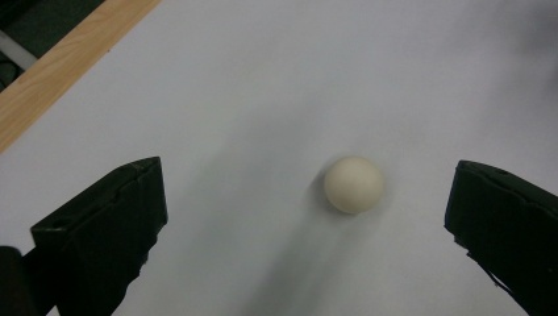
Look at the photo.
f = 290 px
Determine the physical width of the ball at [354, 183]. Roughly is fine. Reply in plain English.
A gripper closing on the ball at [354, 183] needs an opening of about 4 cm.
